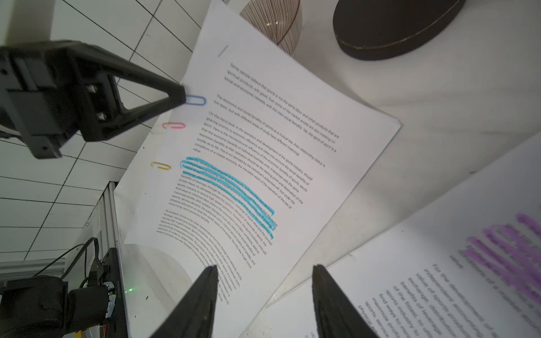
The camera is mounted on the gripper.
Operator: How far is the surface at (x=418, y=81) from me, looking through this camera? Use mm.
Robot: Approx. 181 millimetres
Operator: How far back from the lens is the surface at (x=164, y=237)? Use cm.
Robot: Approx. 27.8 centimetres
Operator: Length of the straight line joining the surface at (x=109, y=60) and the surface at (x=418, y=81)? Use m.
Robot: Approx. 0.272 metres
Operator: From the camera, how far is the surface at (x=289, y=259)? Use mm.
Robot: Approx. 205 millimetres
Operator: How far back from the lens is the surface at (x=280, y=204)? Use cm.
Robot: Approx. 22.6 centimetres
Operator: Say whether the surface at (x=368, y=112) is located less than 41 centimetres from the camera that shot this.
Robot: Yes
